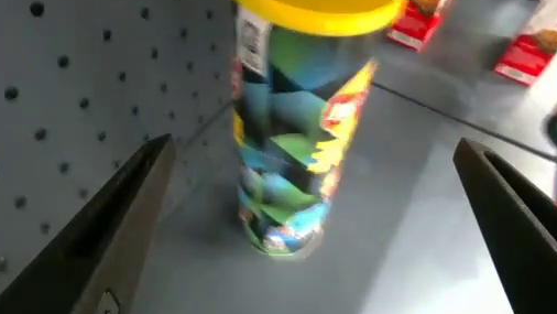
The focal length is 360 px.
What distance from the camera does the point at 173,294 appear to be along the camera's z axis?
0.244 metres

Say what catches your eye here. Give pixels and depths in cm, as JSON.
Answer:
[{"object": "can", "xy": [303, 109], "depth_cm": 15.8}]

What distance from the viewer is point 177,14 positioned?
8.17 inches

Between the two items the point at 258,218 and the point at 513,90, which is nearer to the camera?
the point at 258,218

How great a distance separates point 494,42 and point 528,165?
0.224m

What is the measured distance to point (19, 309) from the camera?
64 mm

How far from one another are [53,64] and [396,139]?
297mm

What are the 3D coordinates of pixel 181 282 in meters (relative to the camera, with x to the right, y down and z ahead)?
(-0.068, 0.088, 0.249)

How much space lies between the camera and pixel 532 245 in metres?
0.085

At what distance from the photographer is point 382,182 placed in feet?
1.056

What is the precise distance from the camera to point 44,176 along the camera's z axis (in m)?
0.175

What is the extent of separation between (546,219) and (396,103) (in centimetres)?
32.2

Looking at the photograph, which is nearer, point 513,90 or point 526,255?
point 526,255

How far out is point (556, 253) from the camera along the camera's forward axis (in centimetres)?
7.8

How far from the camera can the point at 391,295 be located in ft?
0.835

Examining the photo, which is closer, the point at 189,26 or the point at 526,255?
the point at 526,255

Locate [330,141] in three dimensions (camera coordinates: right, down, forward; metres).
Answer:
(0.026, -0.007, 0.177)

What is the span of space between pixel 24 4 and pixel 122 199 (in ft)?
0.316
